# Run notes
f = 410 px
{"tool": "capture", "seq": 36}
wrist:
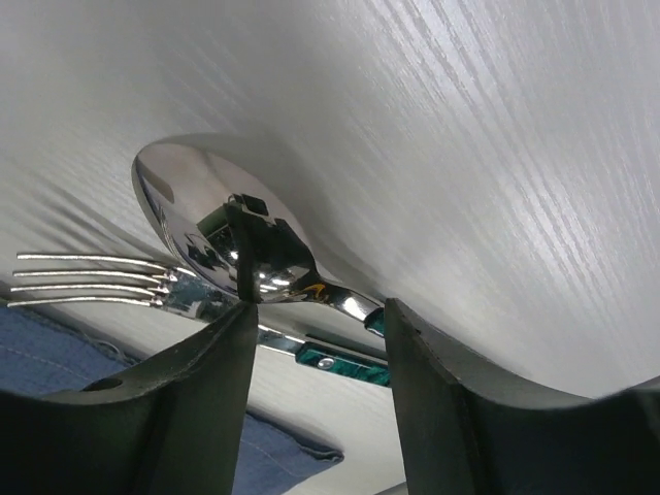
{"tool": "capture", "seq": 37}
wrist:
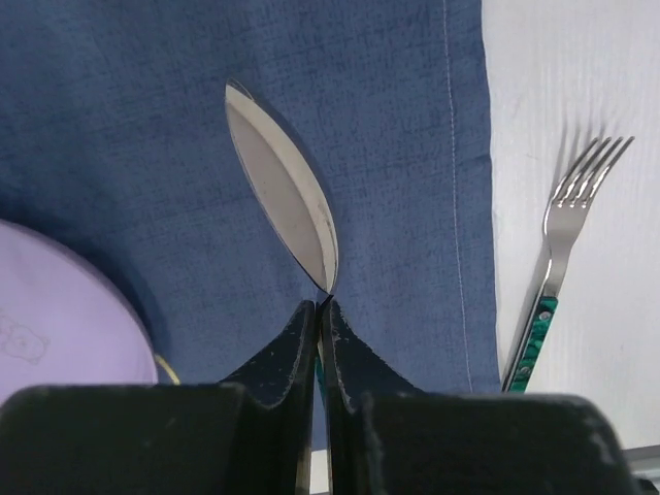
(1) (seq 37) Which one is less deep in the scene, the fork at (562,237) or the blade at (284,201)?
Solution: The blade.
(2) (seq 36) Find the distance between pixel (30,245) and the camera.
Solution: 5.2 in.
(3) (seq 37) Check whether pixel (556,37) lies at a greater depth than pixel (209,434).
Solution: Yes.
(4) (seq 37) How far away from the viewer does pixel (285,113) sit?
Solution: 8.0 in.
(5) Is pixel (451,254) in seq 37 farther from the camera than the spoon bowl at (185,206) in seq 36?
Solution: Yes.
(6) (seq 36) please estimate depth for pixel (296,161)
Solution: 4.8 in.
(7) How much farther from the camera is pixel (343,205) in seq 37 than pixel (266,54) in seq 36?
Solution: 4.8 in.
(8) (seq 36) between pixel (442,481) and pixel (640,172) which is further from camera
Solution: Pixel (640,172).
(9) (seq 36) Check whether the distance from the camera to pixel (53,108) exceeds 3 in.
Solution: Yes.
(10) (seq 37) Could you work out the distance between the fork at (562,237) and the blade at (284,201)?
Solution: 7.4 in.
